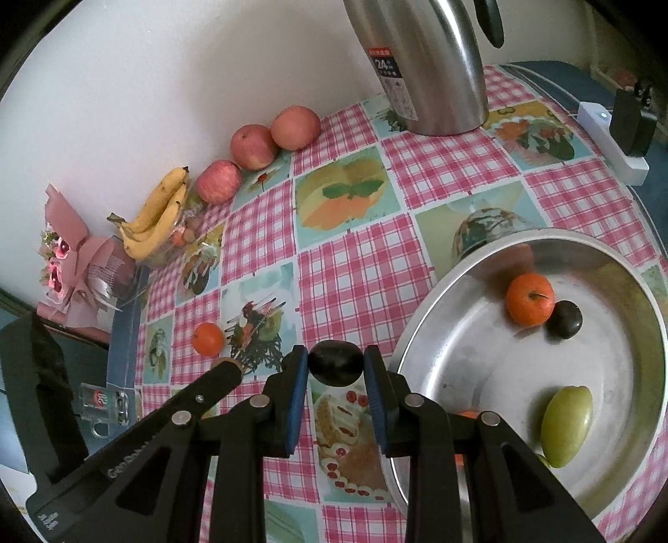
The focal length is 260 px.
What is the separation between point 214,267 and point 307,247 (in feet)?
0.518

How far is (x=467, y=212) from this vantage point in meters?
0.192

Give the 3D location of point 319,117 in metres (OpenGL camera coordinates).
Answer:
(-0.022, 0.274, -0.348)

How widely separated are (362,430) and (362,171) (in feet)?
0.835

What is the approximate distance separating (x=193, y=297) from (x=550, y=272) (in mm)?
417

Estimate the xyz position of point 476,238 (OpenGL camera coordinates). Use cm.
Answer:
(11.6, 3.9, -18.3)

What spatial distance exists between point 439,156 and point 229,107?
0.324 m

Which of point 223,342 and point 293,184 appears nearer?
point 223,342

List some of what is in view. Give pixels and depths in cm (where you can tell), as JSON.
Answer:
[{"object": "white power strip", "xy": [609, 138]}, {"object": "glass mug", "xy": [104, 403]}, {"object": "metal basin", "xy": [479, 355], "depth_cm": 15.4}, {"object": "pink bouquet", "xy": [70, 267]}, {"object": "dark plum", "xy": [335, 362], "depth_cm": 11.5}, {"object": "green fruit", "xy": [568, 425]}]

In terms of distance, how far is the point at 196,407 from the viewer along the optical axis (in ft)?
0.360

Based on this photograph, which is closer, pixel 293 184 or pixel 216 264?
pixel 293 184

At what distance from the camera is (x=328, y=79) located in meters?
0.293

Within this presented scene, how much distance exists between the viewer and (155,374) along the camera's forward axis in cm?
33.4

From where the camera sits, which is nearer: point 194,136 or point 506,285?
point 506,285

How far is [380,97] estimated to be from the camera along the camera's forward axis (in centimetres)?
31.0

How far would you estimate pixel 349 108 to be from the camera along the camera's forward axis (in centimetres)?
32.9

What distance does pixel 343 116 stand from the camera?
1.073 ft

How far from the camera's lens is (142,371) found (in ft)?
1.185
